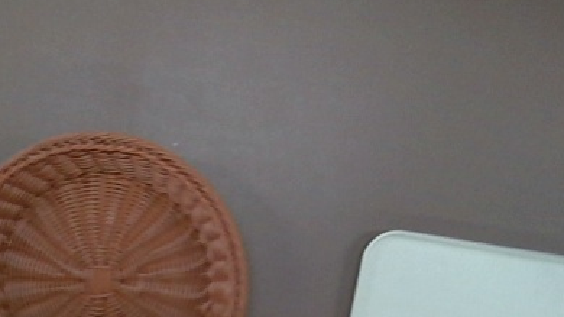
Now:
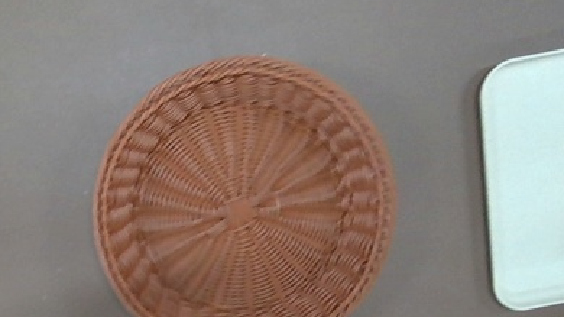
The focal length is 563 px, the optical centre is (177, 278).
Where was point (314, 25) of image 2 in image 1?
[230, 134]
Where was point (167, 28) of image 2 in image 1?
[94, 88]
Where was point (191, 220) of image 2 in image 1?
[55, 272]
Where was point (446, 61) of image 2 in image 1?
[342, 211]
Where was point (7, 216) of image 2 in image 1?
out of view
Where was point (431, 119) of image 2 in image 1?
[313, 259]
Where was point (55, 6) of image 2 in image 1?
out of view
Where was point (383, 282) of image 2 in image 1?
out of view
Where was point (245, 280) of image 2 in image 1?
out of view
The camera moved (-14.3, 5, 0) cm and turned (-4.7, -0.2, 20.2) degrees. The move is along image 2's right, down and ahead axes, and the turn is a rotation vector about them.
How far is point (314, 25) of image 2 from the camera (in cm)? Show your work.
Same point in image 1: (230, 134)
Lens distortion: small
With the camera's turn undone = (230, 134) rotated by (4.7, 0.2, -20.2) degrees = (171, 74)
Disparity in x = 171 - 314 = -143 px
Pixels from centre = 171 - 177 = -6 px
Depth = (focal length * move right - pixels from centre * move ahead) / disparity = (563 * (-14.3) - (-6) * 0) / (-143) = (-8050.9 - 0) / (-143) = -8050.9 / (-143) = 56.3 cm
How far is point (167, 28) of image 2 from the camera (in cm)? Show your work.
Same point in image 1: (94, 88)
Lens distortion: small
With the camera's turn undone = (94, 88) rotated by (4.7, 0.2, -20.2) degrees = (23, 78)
Disparity in x = 23 - 167 = -144 px
Pixels from centre = 23 - 177 = -154 px
Depth = (focal length * move right - pixels from centre * move ahead) / disparity = (563 * (-14.3) - (-154) * 0) / (-144) = (-8050.9 - 0) / (-144) = -8050.9 / (-144) = 55.9 cm
